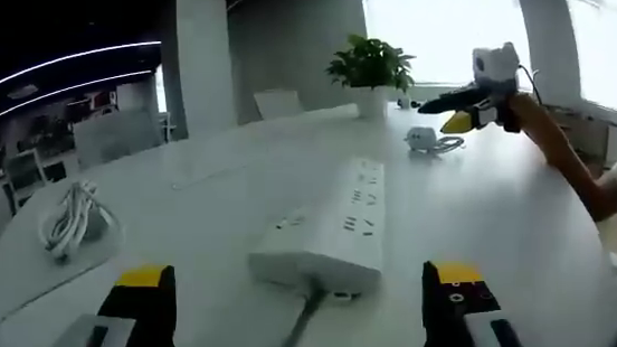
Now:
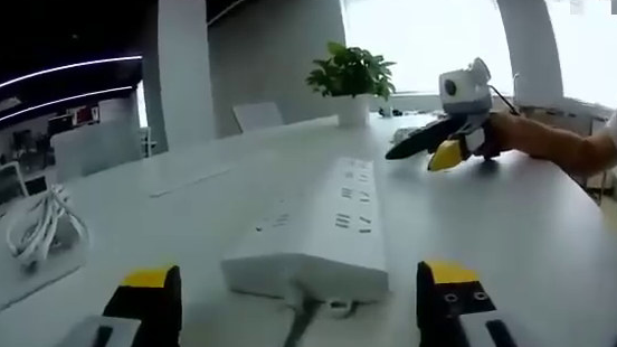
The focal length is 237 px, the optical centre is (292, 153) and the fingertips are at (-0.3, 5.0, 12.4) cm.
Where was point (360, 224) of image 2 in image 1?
[364, 227]
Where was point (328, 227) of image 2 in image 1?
[336, 229]
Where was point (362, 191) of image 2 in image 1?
[370, 194]
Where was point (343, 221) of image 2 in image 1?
[350, 223]
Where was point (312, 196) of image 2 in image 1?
[325, 197]
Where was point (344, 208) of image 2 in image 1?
[352, 211]
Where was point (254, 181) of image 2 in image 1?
[273, 176]
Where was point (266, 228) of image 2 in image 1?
[285, 227]
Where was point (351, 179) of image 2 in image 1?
[362, 181]
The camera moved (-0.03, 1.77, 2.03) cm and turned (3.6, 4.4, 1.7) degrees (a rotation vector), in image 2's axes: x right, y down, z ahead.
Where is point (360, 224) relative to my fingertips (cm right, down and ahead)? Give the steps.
Same point in image 1: (364, 227)
Lens distortion: too large to triangulate
Depth ~ 13.8 cm
Right of the camera ~ 4.2 cm
Down from the camera ~ 4.4 cm
Offset = (right, down, depth) - fingertips = (4.2, 4.4, 13.8) - (-0.3, 5.0, 12.4) = (4.5, -0.6, 1.4) cm
If I closed now, would that point be between the fingertips? maybe
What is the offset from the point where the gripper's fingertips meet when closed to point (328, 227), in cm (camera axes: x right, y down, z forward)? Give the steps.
Same point in image 1: (336, 229)
Lens distortion: small
Corrected for the turn = (336, 229) rotated by (-3.6, -4.4, -1.7) degrees = (321, 244)
Disparity in y = 244 - 227 = 17 px
Pixels from centre = 244 - 153 = 91 px
Depth = (focal length * move down - pixels from centre * move ahead) / disparity = (237 * 1.77 - 91 * 2.03) / 17 = (419.49 - 184.73) / 17 = 234.76 / 17 = 13.8 cm
Right of the camera ~ 2.2 cm
Down from the camera ~ 4.5 cm
Offset = (right, down, depth) - fingertips = (2.2, 4.5, 13.8) - (-0.3, 5.0, 12.4) = (2.5, -0.5, 1.4) cm
If I closed now, would that point be between the fingertips? maybe
